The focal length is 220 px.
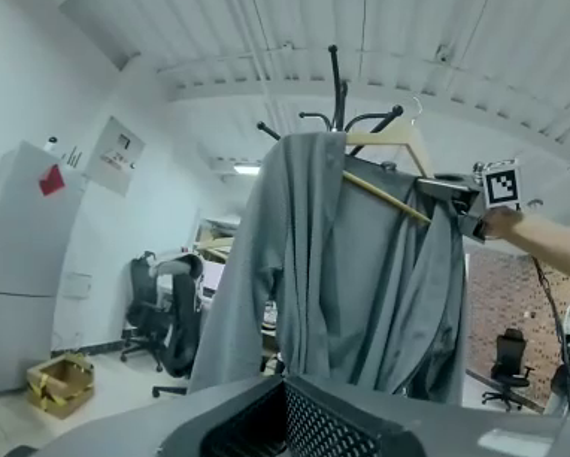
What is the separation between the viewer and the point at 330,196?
0.326 m

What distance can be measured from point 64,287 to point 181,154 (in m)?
2.006

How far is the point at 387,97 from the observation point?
1.693m

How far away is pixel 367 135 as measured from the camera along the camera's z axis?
0.371 m

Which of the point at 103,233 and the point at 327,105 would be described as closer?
the point at 103,233

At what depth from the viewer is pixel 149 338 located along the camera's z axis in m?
2.103

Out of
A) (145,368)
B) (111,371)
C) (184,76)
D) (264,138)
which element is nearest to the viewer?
(111,371)

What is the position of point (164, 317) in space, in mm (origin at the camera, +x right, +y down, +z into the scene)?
(-1298, 942, 2121)

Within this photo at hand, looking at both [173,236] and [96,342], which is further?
[173,236]

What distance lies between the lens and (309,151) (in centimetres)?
33.6

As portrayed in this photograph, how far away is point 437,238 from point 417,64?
5.905 feet

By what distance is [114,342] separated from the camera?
174.6cm

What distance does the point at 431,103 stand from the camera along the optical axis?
5.290 feet

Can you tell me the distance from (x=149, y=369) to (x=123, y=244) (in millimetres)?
1241

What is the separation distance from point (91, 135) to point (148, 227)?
1.121 metres

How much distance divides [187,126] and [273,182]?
2947 millimetres

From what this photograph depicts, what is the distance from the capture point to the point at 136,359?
5.719ft

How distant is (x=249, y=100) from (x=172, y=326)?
82.87 inches

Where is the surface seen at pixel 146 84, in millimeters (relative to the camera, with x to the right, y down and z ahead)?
(-1337, -1473, 1854)

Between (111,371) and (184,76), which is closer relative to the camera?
(111,371)

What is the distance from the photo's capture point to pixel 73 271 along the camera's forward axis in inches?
53.55

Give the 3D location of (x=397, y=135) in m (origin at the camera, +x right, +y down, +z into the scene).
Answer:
(0.203, -0.172, 0.379)

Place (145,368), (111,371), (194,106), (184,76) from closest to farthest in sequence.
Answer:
1. (111,371)
2. (145,368)
3. (184,76)
4. (194,106)
